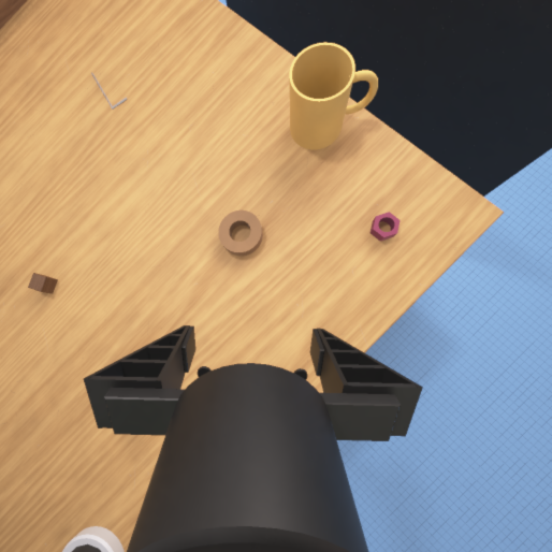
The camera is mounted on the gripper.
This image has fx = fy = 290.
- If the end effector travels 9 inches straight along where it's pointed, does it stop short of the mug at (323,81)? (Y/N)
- Y
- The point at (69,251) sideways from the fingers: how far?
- The lateral shift required before the jaws line up with the point at (69,251) is 12.1 inches left.
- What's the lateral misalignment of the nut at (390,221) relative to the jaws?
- The lateral shift required before the jaws line up with the nut at (390,221) is 7.4 inches right.
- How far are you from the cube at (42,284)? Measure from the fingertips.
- Measured at the fingertips, my distance to the cube at (42,284) is 17.1 inches.
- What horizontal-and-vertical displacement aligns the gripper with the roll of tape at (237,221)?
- In the plane normal to the approach direction, the tool must move to align with the roll of tape at (237,221) by 1.0 inches left and 0.5 inches up.
